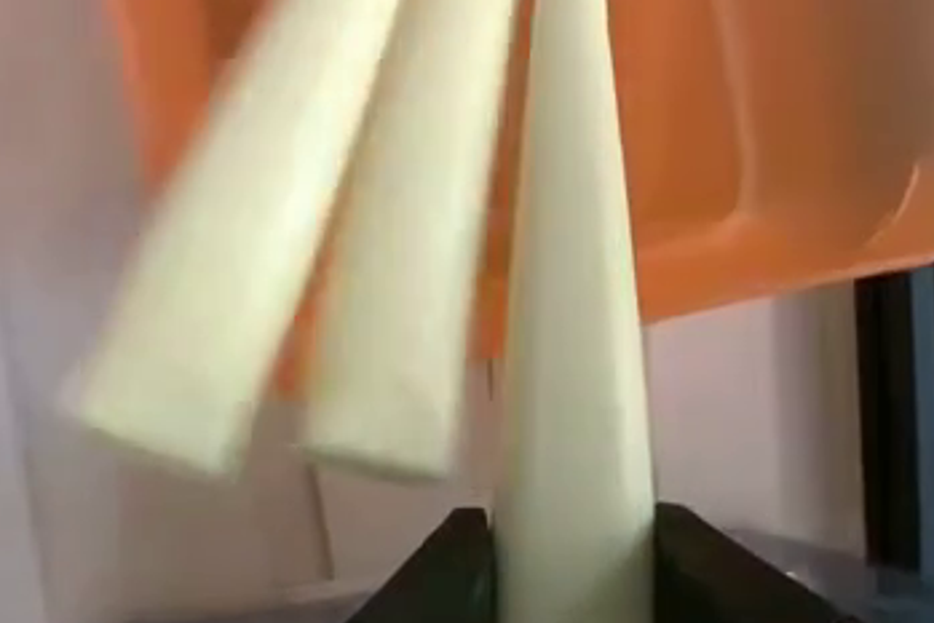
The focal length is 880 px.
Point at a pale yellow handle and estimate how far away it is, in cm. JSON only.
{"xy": [177, 372], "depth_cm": 9.6}
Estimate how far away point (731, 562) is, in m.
0.09
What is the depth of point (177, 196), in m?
0.10
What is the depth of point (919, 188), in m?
0.15
